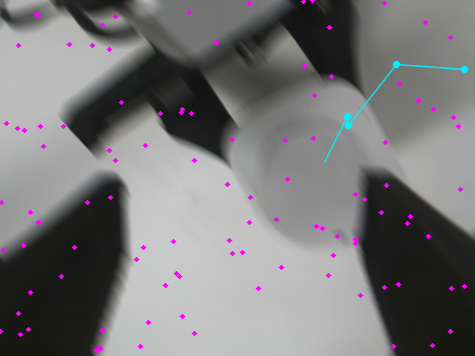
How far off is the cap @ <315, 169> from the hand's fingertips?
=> Close to 3.0cm.
